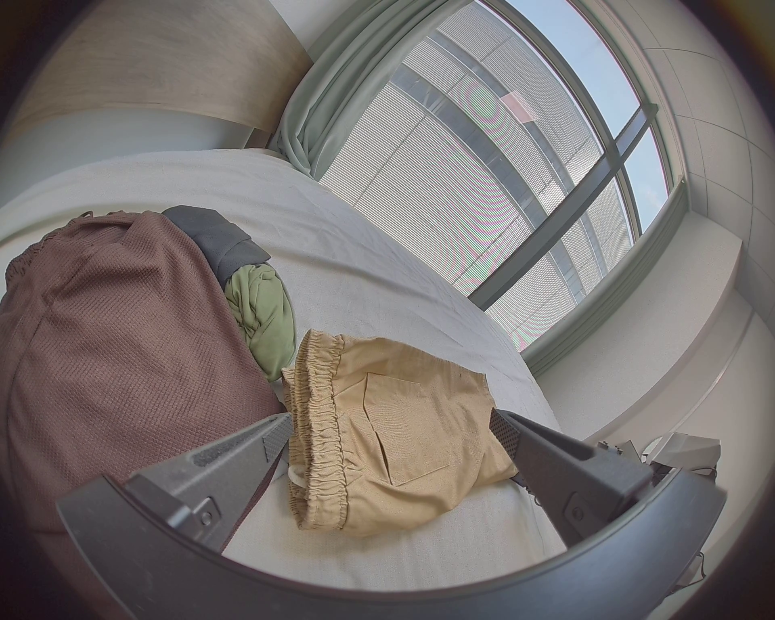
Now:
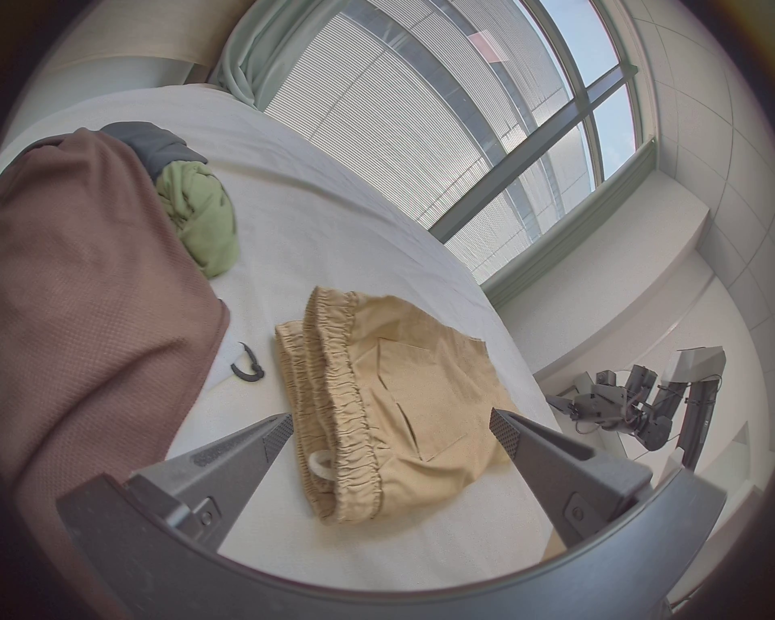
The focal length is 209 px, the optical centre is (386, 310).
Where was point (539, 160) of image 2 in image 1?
[579, 219]
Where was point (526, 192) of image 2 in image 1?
[566, 248]
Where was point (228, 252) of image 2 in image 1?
[289, 360]
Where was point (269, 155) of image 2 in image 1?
[323, 236]
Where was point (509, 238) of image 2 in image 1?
[552, 298]
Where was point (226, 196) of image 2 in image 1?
[287, 300]
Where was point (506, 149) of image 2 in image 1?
[545, 208]
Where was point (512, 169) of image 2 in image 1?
[554, 231]
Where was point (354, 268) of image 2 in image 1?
hidden
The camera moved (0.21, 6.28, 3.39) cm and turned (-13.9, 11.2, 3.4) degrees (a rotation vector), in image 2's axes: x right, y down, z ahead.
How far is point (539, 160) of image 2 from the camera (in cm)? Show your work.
Same point in image 1: (579, 219)
Lens distortion: too large to triangulate
Depth: about 106.3 cm
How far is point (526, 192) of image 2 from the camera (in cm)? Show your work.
Same point in image 1: (566, 248)
Lens distortion: too large to triangulate
Depth: about 124.8 cm
